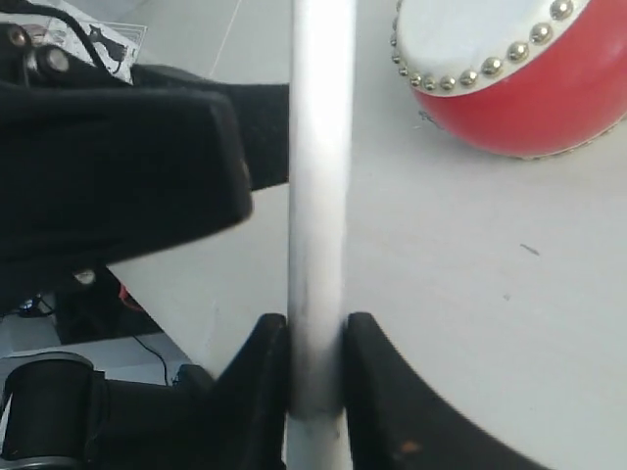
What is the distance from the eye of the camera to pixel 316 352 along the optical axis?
10.6 cm

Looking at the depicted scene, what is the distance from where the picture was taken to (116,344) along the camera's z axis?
4.298ft

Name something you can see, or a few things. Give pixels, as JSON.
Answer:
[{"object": "printed sheet", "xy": [113, 40]}]

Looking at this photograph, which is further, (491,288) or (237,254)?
(237,254)

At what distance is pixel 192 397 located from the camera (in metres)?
0.478

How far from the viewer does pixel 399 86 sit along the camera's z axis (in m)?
0.436

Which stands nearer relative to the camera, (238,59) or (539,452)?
(539,452)

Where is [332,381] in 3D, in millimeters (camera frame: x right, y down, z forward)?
(5, 36, 107)

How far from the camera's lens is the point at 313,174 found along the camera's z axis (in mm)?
104

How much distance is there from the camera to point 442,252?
34.5 cm

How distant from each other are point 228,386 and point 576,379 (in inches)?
9.32

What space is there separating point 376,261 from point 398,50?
0.174m

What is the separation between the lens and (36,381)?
40.6cm

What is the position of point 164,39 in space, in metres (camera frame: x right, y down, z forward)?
(-0.327, -0.395, 1.080)

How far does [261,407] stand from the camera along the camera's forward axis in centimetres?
7.7

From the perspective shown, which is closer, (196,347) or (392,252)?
(392,252)

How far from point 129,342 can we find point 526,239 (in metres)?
1.254

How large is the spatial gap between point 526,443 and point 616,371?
0.062 meters
